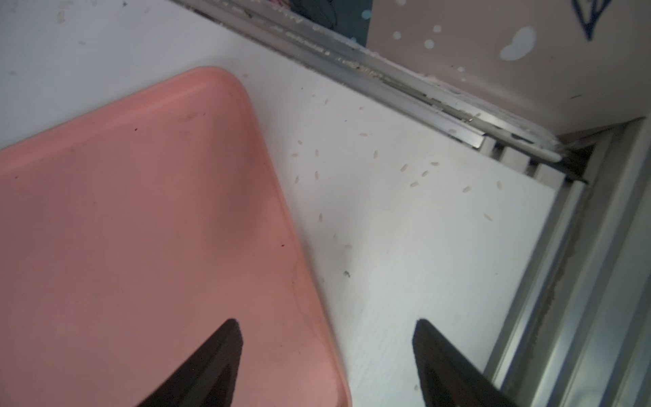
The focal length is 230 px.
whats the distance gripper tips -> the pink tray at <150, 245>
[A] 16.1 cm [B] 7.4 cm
[A]
